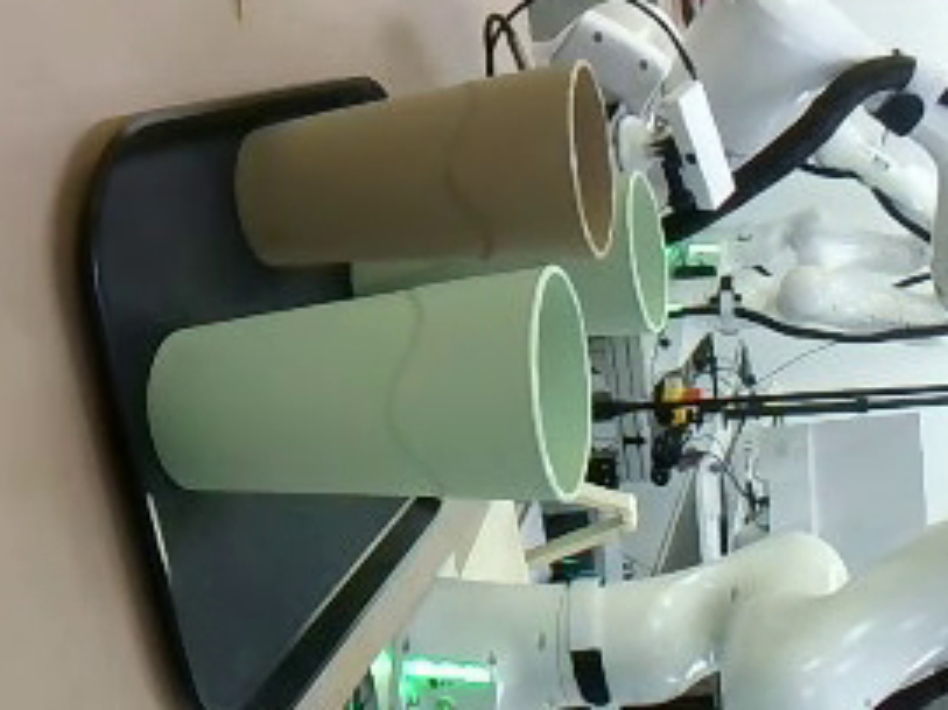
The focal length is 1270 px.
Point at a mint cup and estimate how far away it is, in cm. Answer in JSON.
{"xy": [449, 386], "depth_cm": 41.6}
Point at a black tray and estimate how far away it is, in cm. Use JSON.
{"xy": [264, 578], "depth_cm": 59.6}
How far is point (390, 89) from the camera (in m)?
0.744
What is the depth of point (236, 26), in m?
0.559
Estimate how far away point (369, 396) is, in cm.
42.8
